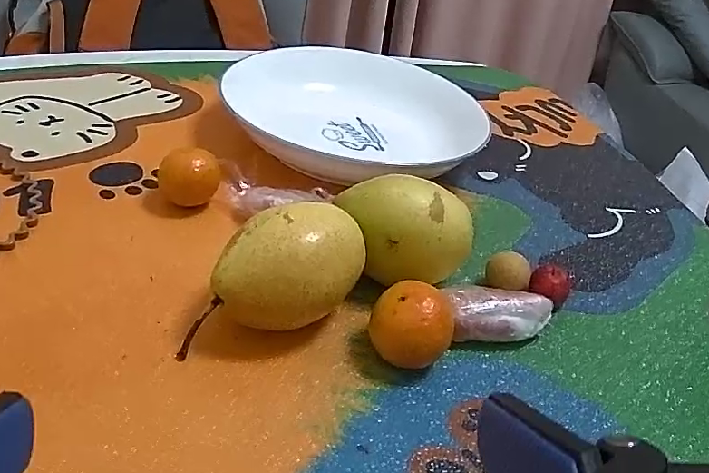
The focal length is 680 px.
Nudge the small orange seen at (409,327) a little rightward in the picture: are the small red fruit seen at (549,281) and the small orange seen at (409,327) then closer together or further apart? closer together
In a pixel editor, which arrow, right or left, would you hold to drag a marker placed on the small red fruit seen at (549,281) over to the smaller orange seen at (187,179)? left
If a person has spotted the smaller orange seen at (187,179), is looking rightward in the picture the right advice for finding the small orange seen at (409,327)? yes
